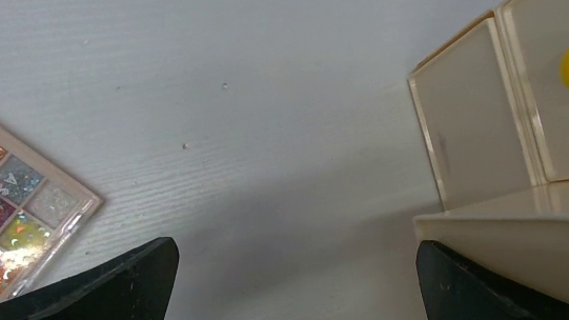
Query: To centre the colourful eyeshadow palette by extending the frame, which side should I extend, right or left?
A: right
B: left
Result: B
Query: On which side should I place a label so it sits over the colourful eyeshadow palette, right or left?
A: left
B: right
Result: A
